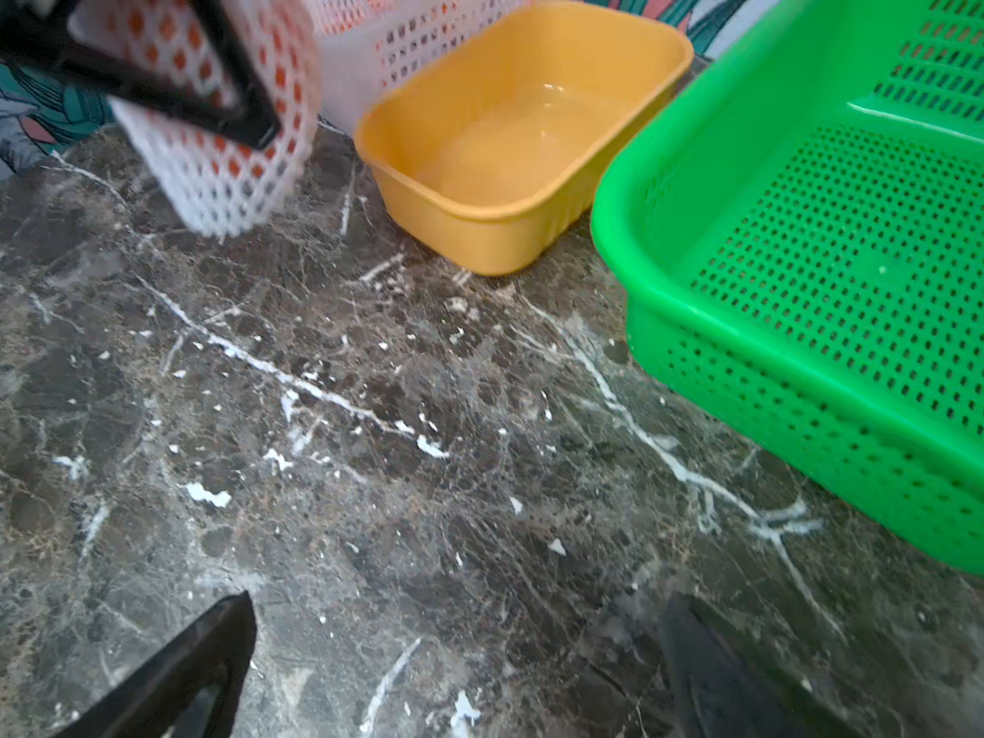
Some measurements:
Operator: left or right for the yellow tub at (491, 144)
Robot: Right.
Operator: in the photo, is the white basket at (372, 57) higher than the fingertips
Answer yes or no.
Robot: Yes.
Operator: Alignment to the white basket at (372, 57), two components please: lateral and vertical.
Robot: Left 6.4 centimeters, up 15.0 centimeters.
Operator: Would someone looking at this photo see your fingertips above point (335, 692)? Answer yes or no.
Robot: Yes.
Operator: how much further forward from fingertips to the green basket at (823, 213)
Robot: 25.0 centimeters.
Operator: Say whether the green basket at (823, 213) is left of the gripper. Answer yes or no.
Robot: No.
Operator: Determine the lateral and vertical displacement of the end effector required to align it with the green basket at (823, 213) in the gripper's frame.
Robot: Right 25.8 centimeters, up 5.6 centimeters.
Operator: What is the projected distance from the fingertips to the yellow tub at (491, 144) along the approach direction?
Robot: 35.9 centimeters.
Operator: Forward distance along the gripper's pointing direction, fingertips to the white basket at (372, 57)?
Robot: 30.6 centimeters.
